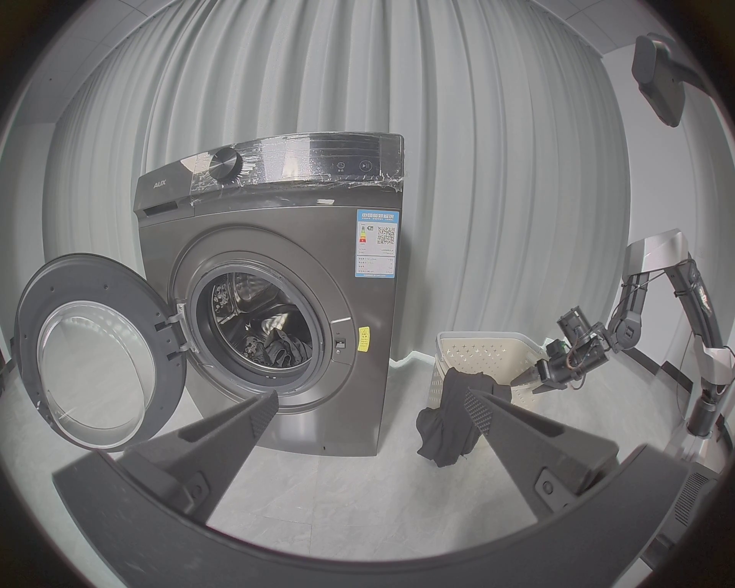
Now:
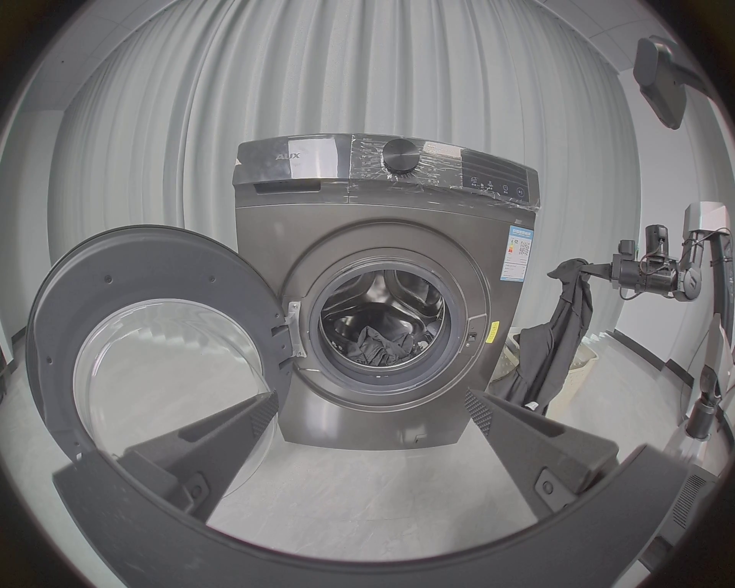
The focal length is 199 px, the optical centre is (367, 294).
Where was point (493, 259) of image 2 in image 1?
[339, 252]
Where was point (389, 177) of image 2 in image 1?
[217, 186]
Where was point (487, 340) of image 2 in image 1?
[360, 348]
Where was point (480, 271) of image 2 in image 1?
[325, 269]
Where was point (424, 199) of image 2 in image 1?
[249, 200]
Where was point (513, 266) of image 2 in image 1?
[371, 259]
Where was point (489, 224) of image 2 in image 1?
[325, 212]
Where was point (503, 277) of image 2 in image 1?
[359, 273]
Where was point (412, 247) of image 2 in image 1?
[251, 249]
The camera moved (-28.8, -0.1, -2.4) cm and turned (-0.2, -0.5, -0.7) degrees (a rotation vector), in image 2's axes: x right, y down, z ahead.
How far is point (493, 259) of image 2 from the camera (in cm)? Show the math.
Same point in image 1: (339, 252)
Lens distortion: too large to triangulate
Depth ~ 34.7 cm
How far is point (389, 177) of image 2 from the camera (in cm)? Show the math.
Same point in image 1: (217, 186)
Lens distortion: too large to triangulate
Depth ~ 29.2 cm
